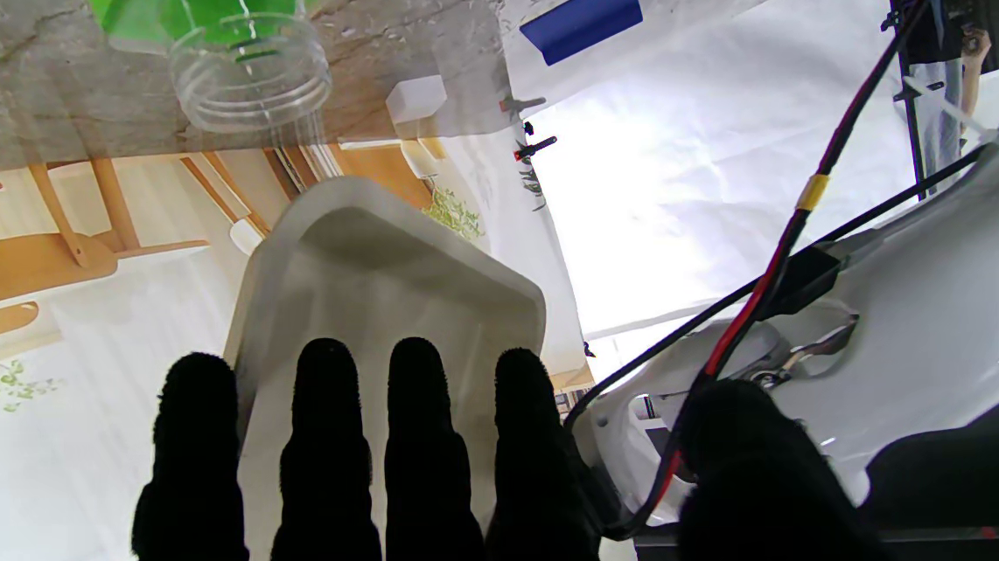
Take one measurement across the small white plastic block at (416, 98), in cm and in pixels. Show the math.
Real size ≈ 7.5 cm
Edge pixels: (386, 105), (445, 92)
Apparent size = √((445 - 386)² + (105 - 92)²) = 60 px
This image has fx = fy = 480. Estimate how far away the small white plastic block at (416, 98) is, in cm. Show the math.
Depth = focal length × real size / apparent size = 480 × 7.5 / 60 = 60.0 cm
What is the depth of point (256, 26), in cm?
13.2
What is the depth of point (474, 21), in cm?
46.6
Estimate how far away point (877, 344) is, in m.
0.21
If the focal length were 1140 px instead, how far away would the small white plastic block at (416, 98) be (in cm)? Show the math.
Depth = focal length × real size / apparent size = 1140 × 7.5 / 60 = 142.5 cm
